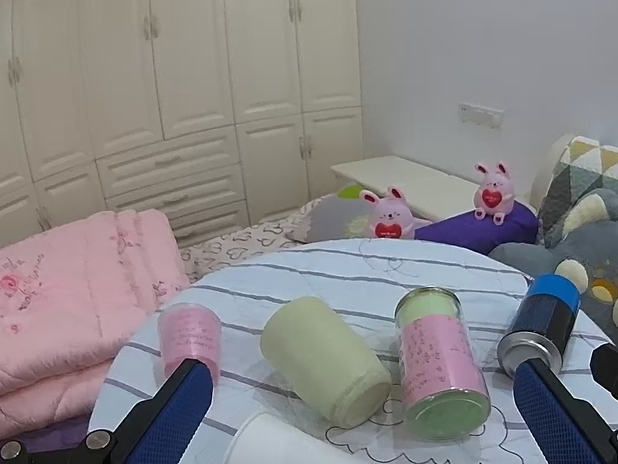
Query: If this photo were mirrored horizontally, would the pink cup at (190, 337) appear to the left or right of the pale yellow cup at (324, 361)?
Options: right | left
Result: right
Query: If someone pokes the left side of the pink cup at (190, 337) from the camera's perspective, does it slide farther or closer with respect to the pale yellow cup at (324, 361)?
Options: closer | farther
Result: closer
